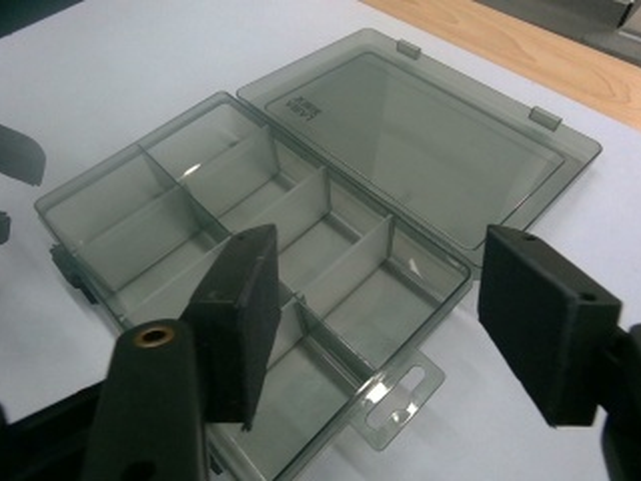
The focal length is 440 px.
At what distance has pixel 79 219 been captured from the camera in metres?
0.260

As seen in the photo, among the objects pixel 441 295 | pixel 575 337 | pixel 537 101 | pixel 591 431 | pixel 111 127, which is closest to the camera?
pixel 575 337

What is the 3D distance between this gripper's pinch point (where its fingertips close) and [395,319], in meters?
0.125

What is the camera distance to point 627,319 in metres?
0.218

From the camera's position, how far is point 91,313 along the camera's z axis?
250mm

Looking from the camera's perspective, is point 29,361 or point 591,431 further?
point 29,361

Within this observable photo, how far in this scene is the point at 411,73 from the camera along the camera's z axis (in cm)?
33.8

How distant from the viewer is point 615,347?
0.071 meters

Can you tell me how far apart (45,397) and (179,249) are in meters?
0.101

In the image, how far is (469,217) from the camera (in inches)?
10.16

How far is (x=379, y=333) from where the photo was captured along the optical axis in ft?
0.739

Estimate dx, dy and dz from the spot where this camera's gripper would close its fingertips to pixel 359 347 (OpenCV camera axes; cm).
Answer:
(0.6, 4.8, 11.0)

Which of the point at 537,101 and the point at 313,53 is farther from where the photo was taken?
the point at 313,53

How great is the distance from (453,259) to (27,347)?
0.230 m

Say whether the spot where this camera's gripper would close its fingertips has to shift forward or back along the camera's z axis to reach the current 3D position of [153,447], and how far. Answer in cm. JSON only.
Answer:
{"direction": "back", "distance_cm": 6.1}

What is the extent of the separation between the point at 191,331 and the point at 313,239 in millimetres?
190

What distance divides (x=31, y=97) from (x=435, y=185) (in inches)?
13.06

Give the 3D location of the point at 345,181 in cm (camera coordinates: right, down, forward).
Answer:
(1.4, -3.2, 23.8)

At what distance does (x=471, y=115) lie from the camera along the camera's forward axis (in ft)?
1.004

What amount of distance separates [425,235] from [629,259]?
126 mm

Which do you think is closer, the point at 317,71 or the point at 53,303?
the point at 53,303

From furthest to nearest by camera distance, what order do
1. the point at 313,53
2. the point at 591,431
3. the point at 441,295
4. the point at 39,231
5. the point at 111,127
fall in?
the point at 313,53 → the point at 111,127 → the point at 39,231 → the point at 441,295 → the point at 591,431

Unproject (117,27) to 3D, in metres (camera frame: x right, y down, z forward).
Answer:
(-0.189, -0.199, 0.411)

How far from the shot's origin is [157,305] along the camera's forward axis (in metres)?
0.207

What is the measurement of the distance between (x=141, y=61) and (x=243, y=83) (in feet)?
0.329

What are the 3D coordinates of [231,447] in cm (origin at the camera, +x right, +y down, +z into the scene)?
(-3.8, 8.8, 18.6)

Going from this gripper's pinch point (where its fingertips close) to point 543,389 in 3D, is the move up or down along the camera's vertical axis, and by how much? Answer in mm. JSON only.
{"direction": "down", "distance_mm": 21}
